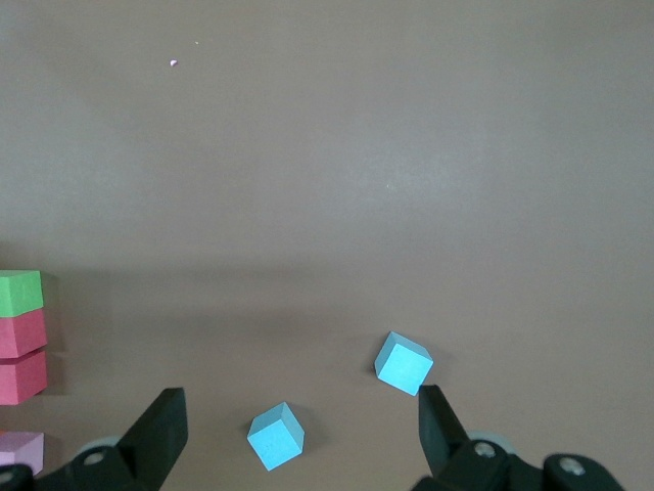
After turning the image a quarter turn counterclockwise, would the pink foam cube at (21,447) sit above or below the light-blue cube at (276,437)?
below
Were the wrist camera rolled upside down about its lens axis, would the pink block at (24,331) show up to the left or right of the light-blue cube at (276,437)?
right
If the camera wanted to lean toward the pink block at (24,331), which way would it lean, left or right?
left
